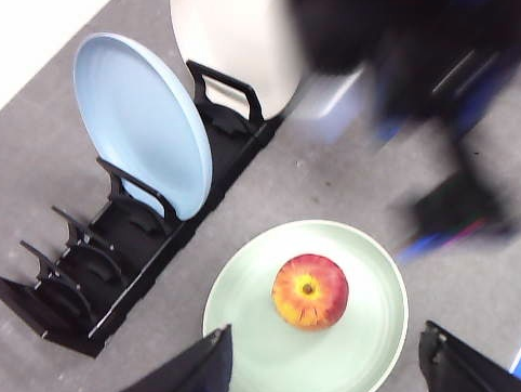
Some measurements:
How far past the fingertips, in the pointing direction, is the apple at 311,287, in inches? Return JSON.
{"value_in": 11}
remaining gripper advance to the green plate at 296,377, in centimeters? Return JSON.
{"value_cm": 27}
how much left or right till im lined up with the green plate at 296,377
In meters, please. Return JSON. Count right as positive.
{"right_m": -0.03}
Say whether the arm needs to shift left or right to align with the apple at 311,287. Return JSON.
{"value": "left"}
